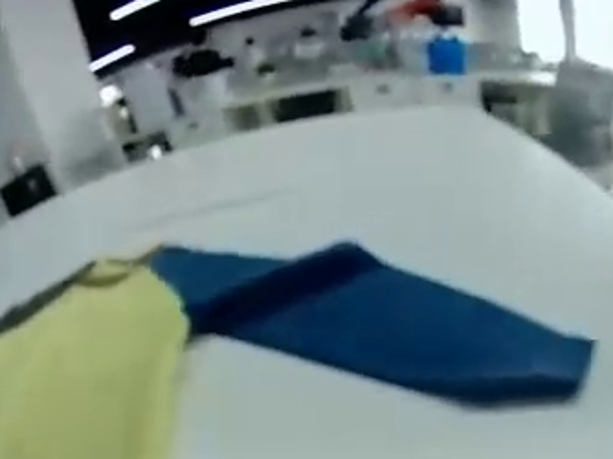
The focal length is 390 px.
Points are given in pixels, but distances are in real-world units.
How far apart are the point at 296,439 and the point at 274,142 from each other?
770mm

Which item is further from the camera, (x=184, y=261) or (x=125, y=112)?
(x=125, y=112)

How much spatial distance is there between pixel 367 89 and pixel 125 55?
510.7cm

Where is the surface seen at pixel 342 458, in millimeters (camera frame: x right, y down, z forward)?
(19, 111, 165)

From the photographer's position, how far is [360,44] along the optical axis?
5690 millimetres

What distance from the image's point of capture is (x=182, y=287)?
349 millimetres

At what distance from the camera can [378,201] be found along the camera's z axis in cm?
44.9

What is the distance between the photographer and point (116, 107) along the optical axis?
2537 mm

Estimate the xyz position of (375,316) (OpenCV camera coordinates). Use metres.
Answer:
(0.048, 0.059, 0.260)

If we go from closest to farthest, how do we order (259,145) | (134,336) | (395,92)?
(134,336) → (259,145) → (395,92)

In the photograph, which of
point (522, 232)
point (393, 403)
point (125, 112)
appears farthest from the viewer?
point (125, 112)

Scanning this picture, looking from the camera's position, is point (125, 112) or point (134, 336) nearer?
point (134, 336)

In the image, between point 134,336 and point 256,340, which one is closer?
point 256,340

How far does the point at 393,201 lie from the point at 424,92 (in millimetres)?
2071

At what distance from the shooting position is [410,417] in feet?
0.592

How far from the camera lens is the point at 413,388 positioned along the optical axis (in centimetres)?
19.9

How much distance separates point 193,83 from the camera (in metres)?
2.389

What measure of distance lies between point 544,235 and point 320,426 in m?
0.286

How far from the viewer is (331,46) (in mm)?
5821

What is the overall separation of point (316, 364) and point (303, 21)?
691.4 cm

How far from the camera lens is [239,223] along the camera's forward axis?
18.59 inches

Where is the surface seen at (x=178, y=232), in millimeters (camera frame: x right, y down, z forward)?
(-169, -2, 500)

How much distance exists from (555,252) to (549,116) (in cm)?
245.5
